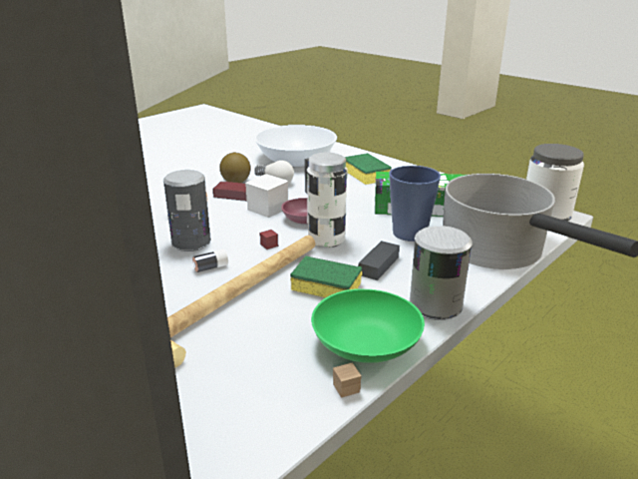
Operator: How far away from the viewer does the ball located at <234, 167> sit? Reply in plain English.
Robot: 45.6 inches from the camera.
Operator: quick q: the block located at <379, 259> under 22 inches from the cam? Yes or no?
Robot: No
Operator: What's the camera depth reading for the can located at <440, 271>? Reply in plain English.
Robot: I'd say 28.8 inches.
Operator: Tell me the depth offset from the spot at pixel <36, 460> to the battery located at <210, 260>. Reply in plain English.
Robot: Something like 5.2 inches.
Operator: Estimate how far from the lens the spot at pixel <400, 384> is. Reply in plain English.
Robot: It's 26.6 inches away.
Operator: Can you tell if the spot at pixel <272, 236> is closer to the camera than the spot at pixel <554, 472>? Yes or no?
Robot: Yes
